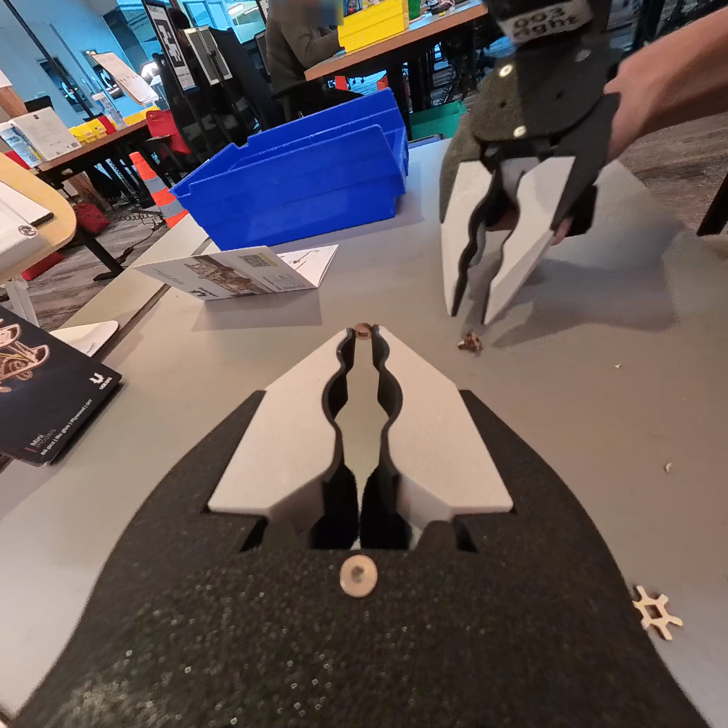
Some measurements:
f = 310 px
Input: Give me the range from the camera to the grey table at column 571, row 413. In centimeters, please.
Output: ~17.2 cm
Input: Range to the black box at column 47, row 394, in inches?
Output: ~10.3 in
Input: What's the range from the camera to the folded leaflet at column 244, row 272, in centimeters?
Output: ~30.5 cm
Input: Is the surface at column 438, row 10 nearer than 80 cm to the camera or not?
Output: nope
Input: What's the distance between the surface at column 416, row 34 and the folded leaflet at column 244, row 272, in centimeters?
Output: ~147.8 cm
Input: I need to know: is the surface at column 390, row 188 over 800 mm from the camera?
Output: nope
